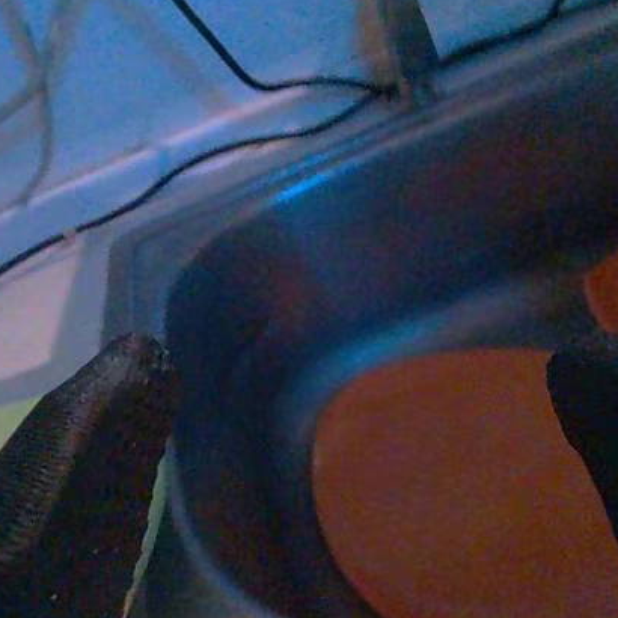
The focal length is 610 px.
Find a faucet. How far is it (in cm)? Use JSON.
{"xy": [412, 48], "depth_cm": 42.3}
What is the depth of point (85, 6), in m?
0.41
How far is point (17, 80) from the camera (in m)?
0.42
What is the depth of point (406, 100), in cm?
46.0
